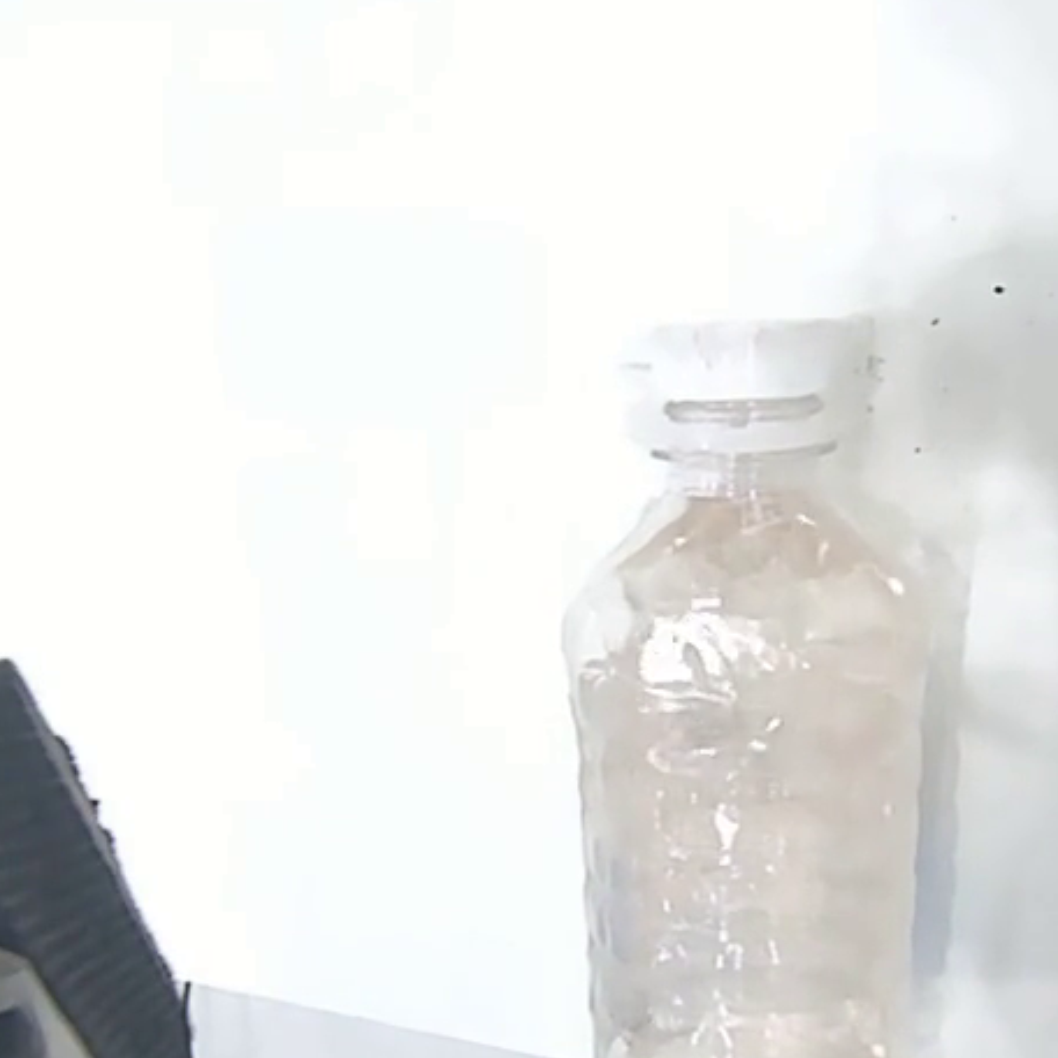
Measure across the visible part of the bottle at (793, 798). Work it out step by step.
Physical size: about 6.4 cm
Endpoints: (583, 798), (917, 798)
Size in pixels = 917 - 583 = 334 px
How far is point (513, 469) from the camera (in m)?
0.236
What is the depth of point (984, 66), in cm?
18.6
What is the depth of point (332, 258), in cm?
22.9
